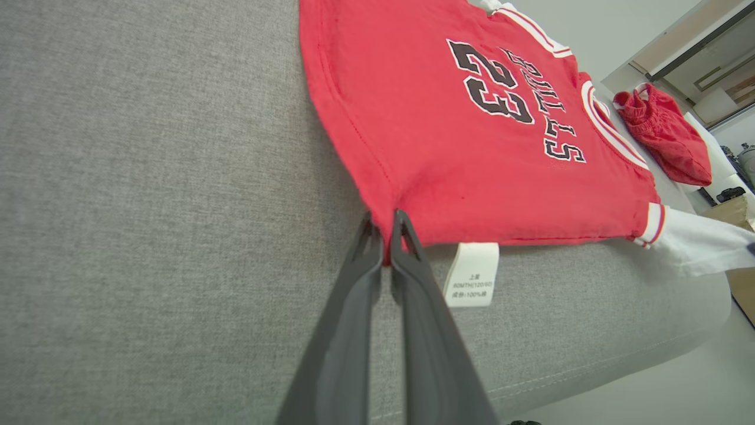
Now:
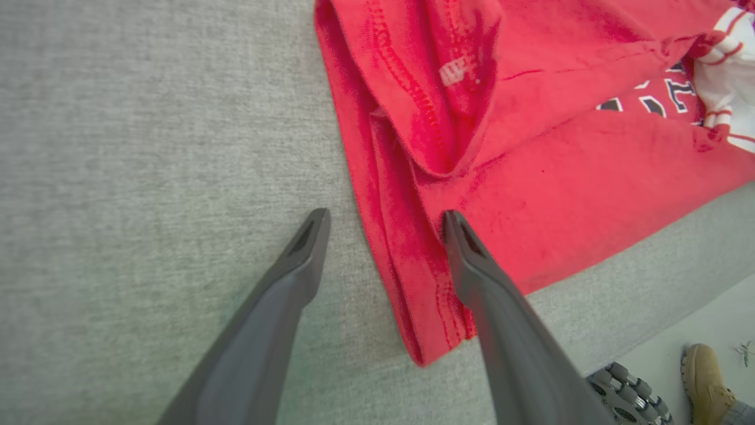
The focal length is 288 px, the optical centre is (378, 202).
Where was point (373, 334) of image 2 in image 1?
[314, 290]
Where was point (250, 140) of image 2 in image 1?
[251, 145]
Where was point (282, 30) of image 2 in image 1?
[284, 90]
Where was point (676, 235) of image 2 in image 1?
[584, 275]
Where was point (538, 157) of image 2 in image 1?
[452, 190]
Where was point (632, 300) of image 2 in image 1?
[544, 322]
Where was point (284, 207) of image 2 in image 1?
[265, 188]
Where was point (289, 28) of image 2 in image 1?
[288, 89]
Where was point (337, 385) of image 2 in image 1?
[279, 324]
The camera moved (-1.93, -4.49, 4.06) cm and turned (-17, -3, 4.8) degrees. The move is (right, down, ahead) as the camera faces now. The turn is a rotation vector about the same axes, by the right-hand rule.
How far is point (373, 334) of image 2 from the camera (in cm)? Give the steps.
Match in image 1: (314, 290)
Lens distortion: small
Without the rotation = (314, 290) rotated by (17, 3, -4.8) degrees = (336, 206)
Disparity in y = 206 - 334 = -128 px
Pixels from centre = 206 - 202 = 4 px
Depth = (focal length × move down - pixels from centre × move ahead) / disparity = (288 × (-4.49) - 4 × 4.06) / (-128) = (-1293.12 - 16.24) / (-128) = -1309.36 / (-128) = 10.2 cm
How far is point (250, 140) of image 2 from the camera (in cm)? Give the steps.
Match in image 1: (251, 145)
Lens distortion: small
Without the rotation = (251, 145) rotated by (17, 3, -4.8) degrees = (248, 62)
Disparity in y = 62 - 140 = -78 px
Pixels from centre = 62 - 202 = -140 px
Depth = (focal length × move down - pixels from centre × move ahead) / disparity = (288 × (-4.49) - (-140) × 4.06) / (-78) = (-1293.12 - (-568.4)) / (-78) = -724.72 / (-78) = 9.3 cm
